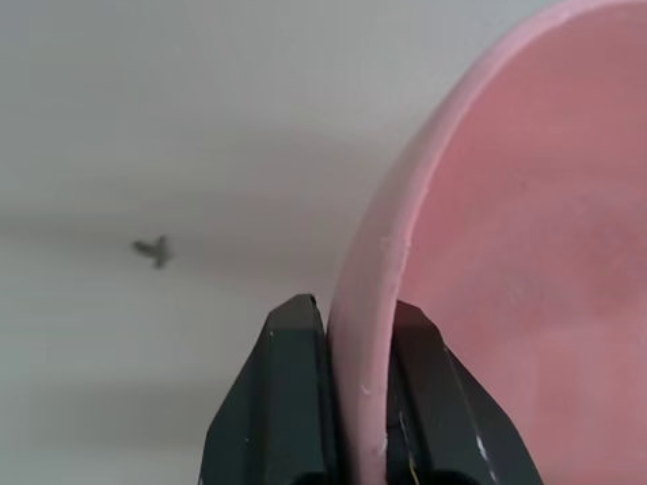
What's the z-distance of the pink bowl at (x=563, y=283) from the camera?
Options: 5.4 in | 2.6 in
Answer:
5.4 in
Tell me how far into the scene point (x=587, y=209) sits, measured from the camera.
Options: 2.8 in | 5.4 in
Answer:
5.4 in
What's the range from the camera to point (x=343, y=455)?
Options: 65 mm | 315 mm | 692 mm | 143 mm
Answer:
65 mm
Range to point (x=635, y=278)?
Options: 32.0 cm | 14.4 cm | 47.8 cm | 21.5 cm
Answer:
14.4 cm
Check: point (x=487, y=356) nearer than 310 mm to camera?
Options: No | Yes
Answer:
Yes
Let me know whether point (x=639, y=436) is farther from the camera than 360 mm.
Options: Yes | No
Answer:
No
